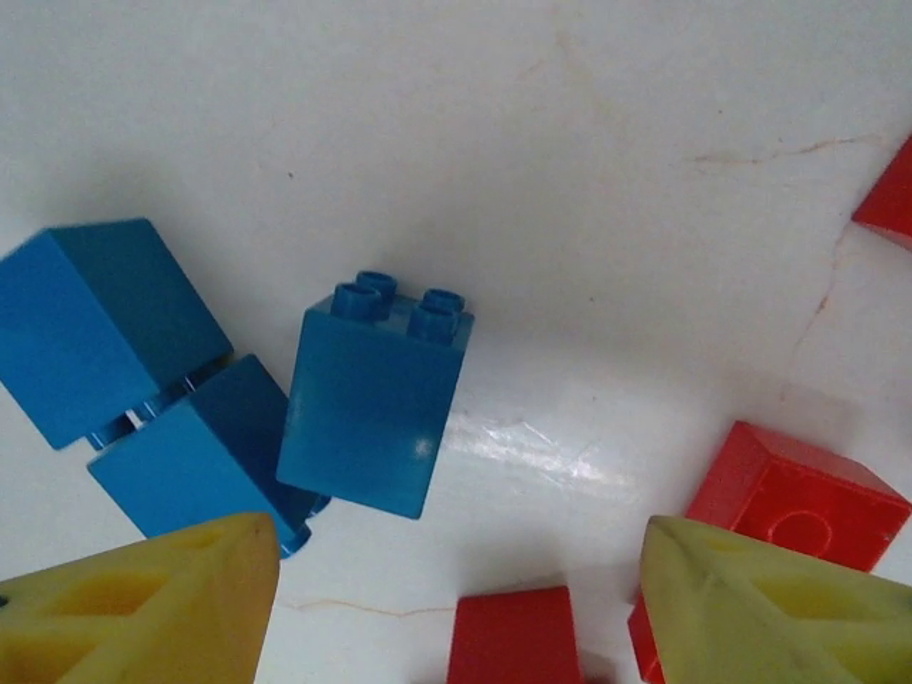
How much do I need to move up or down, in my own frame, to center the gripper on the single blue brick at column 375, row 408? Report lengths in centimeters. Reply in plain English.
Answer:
Moving 1.1 centimeters up aligns it.
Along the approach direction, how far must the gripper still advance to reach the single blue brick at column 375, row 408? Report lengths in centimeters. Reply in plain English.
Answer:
That'd be 2.4 centimeters.
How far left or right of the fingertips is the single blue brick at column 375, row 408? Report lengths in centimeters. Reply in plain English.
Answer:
1.7 centimeters to the left to line up with the single blue brick at column 375, row 408.
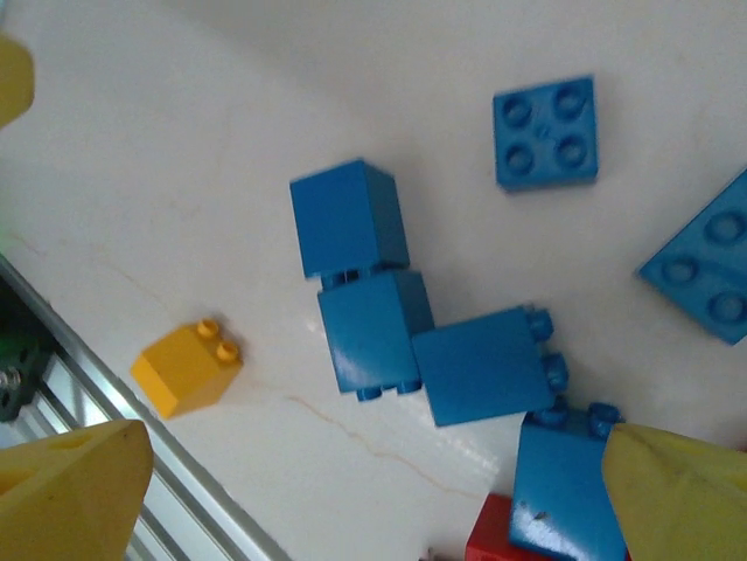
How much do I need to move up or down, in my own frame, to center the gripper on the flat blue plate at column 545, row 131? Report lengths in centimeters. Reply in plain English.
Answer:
Moving 4.9 centimeters up aligns it.
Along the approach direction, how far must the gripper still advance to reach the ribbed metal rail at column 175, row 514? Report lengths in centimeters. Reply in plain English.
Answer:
That'd be 9.1 centimeters.
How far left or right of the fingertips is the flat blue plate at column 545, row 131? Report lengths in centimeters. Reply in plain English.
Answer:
5.5 centimeters to the right to line up with the flat blue plate at column 545, row 131.
